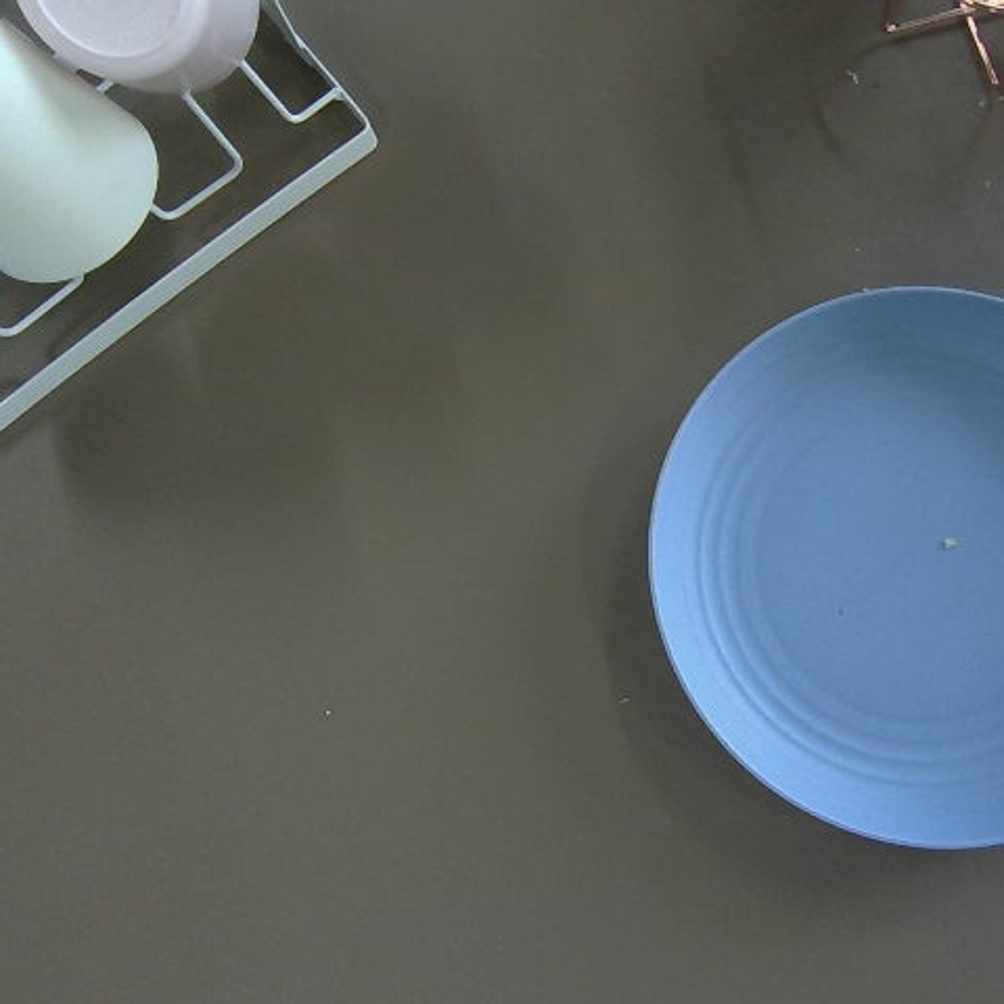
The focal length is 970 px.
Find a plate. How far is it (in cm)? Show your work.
Position in the image: (936, 553)
Endpoints: (933, 289), (933, 846)
Size in the image = 846 - 289 = 557 px
Actual size ≈ 22.5 cm
Distance = focal length · actual size / size in the image = 970 · 22.5 / 557 = 39.2 cm
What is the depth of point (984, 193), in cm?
44.6
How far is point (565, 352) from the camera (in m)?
0.436
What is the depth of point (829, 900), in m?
0.388
